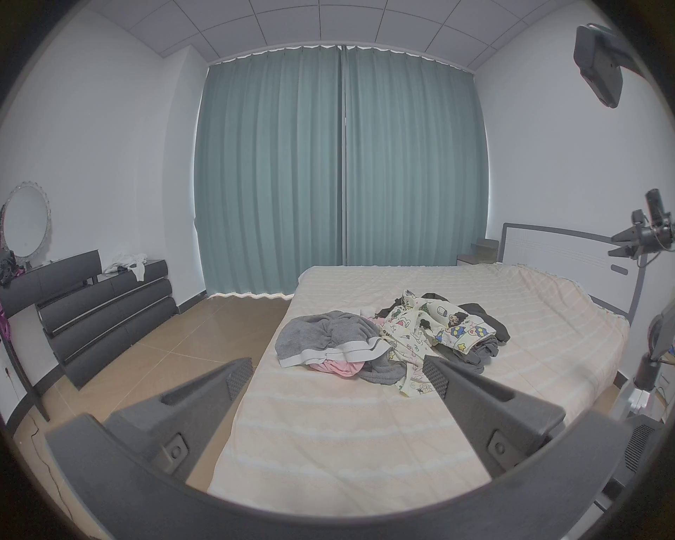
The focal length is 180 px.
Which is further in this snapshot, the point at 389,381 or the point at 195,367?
the point at 195,367

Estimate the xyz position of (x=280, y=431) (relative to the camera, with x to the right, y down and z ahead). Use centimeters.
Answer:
(-10.3, 29.5, 25.5)

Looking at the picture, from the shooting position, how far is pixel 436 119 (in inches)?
56.89

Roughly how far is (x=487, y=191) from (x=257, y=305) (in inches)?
112.83

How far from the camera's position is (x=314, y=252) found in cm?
181.1

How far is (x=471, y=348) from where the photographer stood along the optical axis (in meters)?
0.370

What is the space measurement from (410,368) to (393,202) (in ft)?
5.359

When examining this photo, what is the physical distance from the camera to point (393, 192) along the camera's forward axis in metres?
1.665

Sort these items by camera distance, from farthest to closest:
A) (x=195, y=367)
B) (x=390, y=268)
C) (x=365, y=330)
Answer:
(x=390, y=268) > (x=195, y=367) > (x=365, y=330)

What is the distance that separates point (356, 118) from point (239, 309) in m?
2.198

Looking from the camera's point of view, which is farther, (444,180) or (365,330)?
(444,180)

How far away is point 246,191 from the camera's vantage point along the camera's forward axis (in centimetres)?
162.1

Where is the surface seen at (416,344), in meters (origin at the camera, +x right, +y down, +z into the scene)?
(0.207, 0.192, 0.430)

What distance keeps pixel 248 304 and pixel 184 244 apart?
918mm

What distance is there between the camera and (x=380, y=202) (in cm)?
169.0

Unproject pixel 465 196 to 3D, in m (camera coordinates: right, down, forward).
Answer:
(1.444, -0.817, 1.681)

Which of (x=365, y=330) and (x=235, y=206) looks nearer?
(x=365, y=330)

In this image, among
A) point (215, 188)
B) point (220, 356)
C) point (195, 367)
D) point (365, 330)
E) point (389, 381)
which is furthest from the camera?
point (215, 188)

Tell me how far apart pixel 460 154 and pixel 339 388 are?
7.761 feet

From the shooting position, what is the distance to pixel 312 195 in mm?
1662

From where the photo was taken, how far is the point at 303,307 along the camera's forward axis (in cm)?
79.1

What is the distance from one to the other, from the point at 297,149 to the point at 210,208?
1090mm

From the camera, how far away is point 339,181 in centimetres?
162.0
